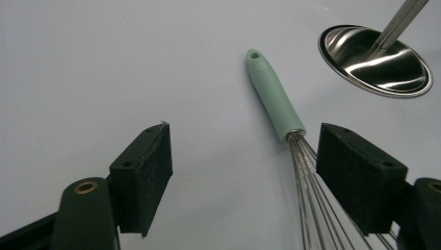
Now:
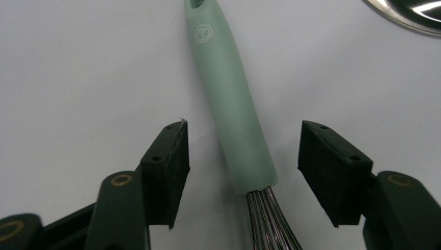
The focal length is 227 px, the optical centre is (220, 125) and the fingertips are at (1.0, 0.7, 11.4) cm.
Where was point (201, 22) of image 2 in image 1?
[259, 62]
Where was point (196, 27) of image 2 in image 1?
[255, 64]
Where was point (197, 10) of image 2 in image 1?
[254, 59]
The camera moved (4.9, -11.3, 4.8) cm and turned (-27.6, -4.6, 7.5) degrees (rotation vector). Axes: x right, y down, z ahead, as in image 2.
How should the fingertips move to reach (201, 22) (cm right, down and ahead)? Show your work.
Match in image 1: (259, 62)
Lens distortion: small
Without the rotation = (259, 62) rotated by (27.6, 4.6, -7.5) degrees = (274, -99)
Shift in y = -99 − 22 = -121 px
Pixels from centre = -99 − 125 = -224 px
Depth = (focal length × move down − pixels from centre × move ahead) ÷ shift = (227 × (-11.3) − (-224) × 4.8) ÷ (-121) = (-2565.1 − (-1075.2)) ÷ (-121) = -1489.9 ÷ (-121) = 12.3 cm
Right of the camera = (x − centre x) × depth ÷ focal length = (201 − 220) × 12.3 ÷ 227 = -1.0 cm
Down from the camera = (y − centre y) × depth ÷ focal length = (22 − 125) × 12.3 ÷ 227 = -5.6 cm
From the fingertips = (right, down, depth) − fingertips = (-1.0, -5.6, 12.3) − (1.0, 0.7, 11.4) = (-2.0, -6.3, 0.9) cm
Would the fingertips close on that exact spot? no
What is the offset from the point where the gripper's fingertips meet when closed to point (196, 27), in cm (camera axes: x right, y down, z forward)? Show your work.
Match in image 1: (255, 64)
Lens distortion: small
Without the rotation = (255, 64) rotated by (27.6, 4.6, -7.5) degrees = (269, -94)
Shift in y = -94 − 27 = -121 px
Pixels from centre = -94 − 125 = -219 px
Depth = (focal length × move down − pixels from centre × move ahead) ÷ shift = (227 × (-11.3) − (-219) × 4.8) ÷ (-121) = (-2565.1 − (-1051.2)) ÷ (-121) = -1513.9 ÷ (-121) = 12.5 cm
Right of the camera = (x − centre x) × depth ÷ focal length = (196 − 220) × 12.5 ÷ 227 = -1.3 cm
Down from the camera = (y − centre y) × depth ÷ focal length = (27 − 125) × 12.5 ÷ 227 = -5.4 cm
From the fingertips = (right, down, depth) − fingertips = (-1.3, -5.4, 12.5) − (1.0, 0.7, 11.4) = (-2.3, -6.1, 1.1) cm
Would the fingertips close on that exact spot? no
